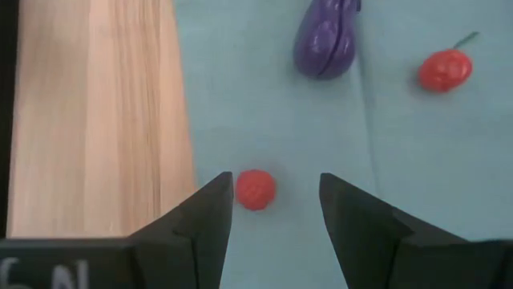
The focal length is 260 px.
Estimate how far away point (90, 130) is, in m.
0.160
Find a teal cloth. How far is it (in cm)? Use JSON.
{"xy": [417, 160], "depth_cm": 15.4}
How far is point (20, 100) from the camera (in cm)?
16.3
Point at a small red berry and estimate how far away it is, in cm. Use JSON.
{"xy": [255, 189], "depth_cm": 13.3}
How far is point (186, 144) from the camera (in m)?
0.158
